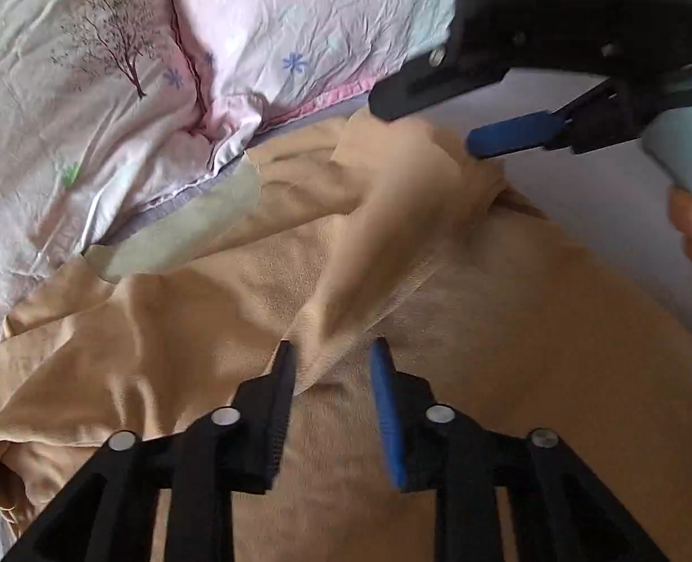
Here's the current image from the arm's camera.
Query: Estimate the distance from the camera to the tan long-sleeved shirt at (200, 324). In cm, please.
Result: Looks like 18.0 cm.
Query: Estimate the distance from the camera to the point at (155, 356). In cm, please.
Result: Looks like 16.0 cm.
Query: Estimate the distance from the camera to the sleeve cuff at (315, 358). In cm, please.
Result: Looks like 13.6 cm.
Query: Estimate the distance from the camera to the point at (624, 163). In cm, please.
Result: Looks like 23.4 cm.
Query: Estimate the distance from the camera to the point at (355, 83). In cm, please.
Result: Looks like 37.4 cm.
